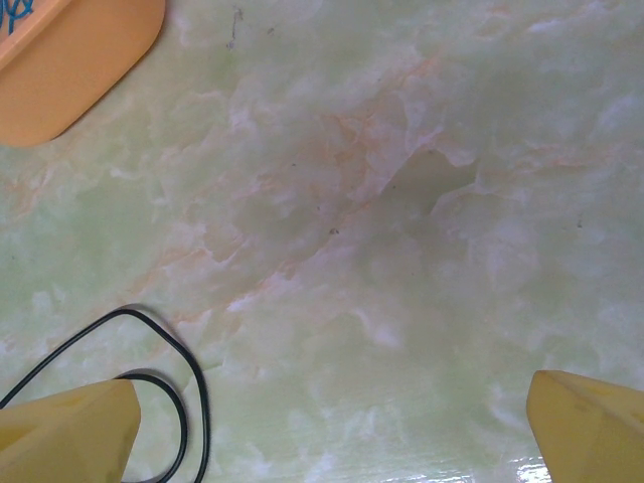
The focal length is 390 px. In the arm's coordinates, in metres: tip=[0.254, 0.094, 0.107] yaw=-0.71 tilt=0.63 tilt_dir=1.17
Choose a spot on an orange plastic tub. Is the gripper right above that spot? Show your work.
Orange plastic tub: pixel (67, 50)
Where the gripper would land: (376, 350)
Error right in the image ≈ -0.139 m
Error up in the image ≈ 0.148 m
Image right, in the arm's axes = (cos(yaw), sin(yaw)) = (cos(-0.71), sin(-0.71)) = (0.758, -0.652)
Image up, in the arm's axes = (-sin(yaw), cos(yaw)) = (0.652, 0.758)
Move = error right · image right + error up · image up = -0.139 · (0.758, -0.652) + 0.148 · (0.652, 0.758) = (-0.009, 0.203) m
Goal = tip + move = (0.254, 0.094) + (-0.009, 0.203) = (0.245, 0.297) m
Distance to move = √((-0.009)² + 0.203²) = 0.203 m
Lined up (within 0.02 m)? 0.203 ≥ 0.02, so no
